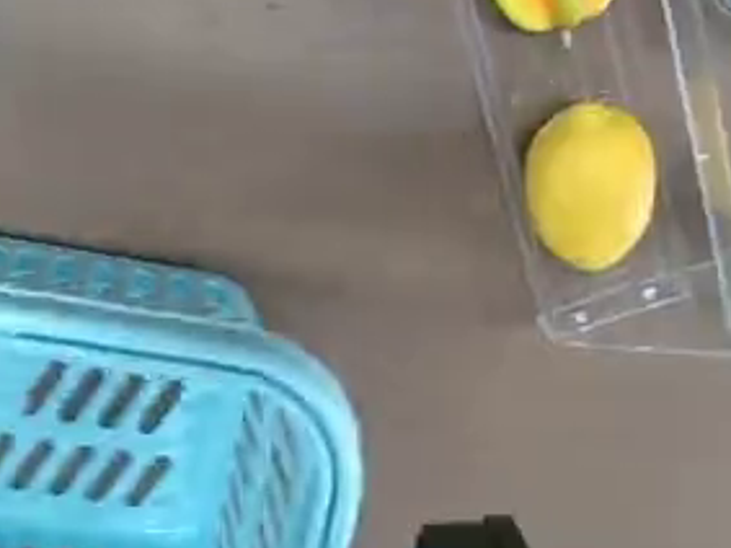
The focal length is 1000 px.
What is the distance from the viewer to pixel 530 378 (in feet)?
1.91

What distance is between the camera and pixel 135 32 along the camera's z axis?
48.9 cm

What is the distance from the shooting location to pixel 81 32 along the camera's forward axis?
0.48 meters

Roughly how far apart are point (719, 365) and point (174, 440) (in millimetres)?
315

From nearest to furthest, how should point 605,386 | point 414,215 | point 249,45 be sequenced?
point 249,45, point 414,215, point 605,386

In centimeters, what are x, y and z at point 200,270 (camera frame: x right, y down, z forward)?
(-8.9, -0.2, 53.3)

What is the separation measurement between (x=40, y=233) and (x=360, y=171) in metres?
0.17

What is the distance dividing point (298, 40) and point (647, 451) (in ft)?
1.04

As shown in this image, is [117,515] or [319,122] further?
[117,515]

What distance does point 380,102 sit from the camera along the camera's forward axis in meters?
0.52

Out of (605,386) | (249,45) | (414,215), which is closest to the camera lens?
(249,45)

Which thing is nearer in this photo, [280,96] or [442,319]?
[280,96]

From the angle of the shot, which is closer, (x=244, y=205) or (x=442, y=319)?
(x=244, y=205)

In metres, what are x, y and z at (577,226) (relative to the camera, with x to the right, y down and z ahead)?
(0.103, -0.024, 0.505)

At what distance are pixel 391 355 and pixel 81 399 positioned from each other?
17.4 cm

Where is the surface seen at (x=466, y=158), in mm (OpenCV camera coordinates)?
(52, -62, 535)

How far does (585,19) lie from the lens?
0.47 m

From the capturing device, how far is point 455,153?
53.4 cm

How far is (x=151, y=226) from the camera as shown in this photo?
521 mm

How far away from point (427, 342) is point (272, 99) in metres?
0.16

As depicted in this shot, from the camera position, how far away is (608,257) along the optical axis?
0.52m

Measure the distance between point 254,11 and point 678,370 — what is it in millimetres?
316

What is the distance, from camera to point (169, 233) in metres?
0.52
